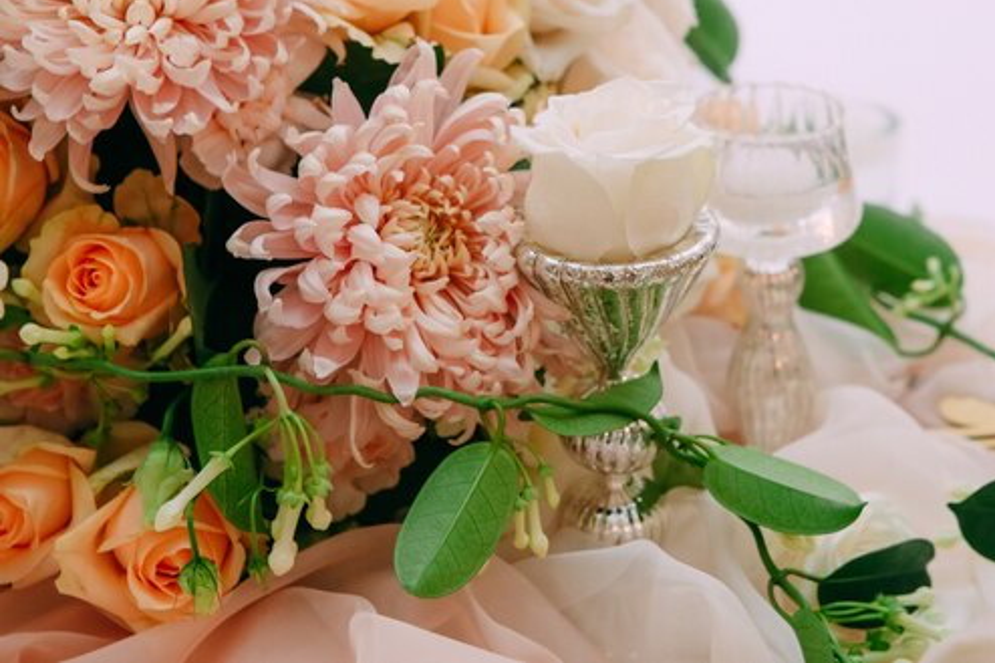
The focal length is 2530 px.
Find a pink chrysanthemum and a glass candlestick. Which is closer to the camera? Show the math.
Pink chrysanthemum: pixel (397, 242), depth ≈ 74.7 cm
Glass candlestick: pixel (778, 232), depth ≈ 88.2 cm
Compare the depths: 74.7 < 88.2
Closer to the camera: pink chrysanthemum
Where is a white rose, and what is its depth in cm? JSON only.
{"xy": [615, 172], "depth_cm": 74.1}
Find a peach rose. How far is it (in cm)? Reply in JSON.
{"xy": [144, 561], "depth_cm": 75.2}
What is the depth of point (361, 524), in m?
0.83
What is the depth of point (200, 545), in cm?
75.8
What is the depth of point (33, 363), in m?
0.76
